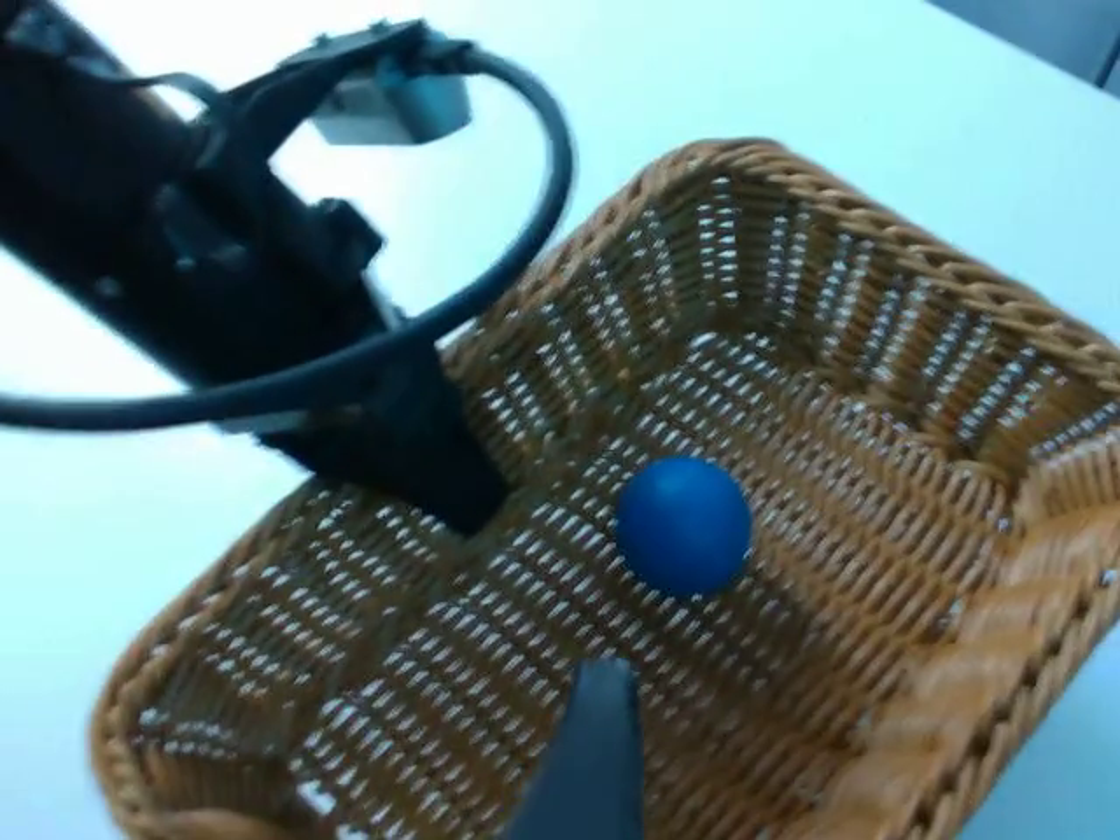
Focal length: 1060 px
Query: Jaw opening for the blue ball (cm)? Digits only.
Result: 4.7
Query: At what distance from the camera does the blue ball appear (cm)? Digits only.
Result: 35.9
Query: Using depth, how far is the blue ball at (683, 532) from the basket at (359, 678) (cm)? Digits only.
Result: 13.1
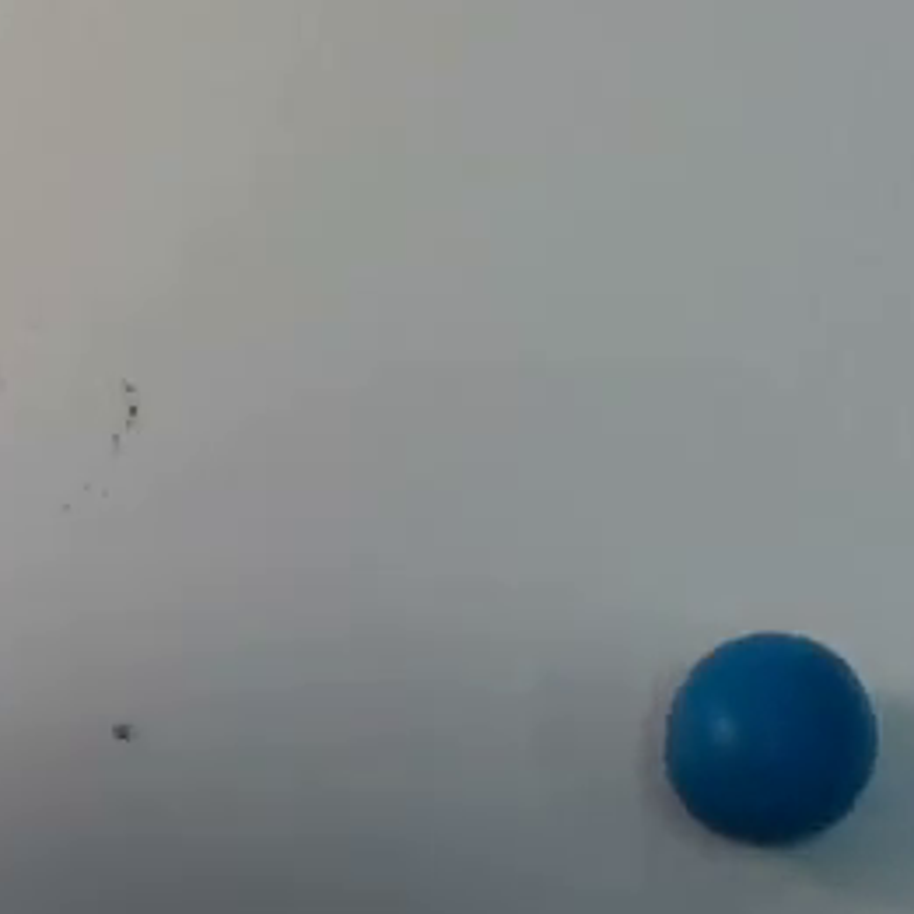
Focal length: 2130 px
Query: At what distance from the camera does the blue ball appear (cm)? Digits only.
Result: 42.2
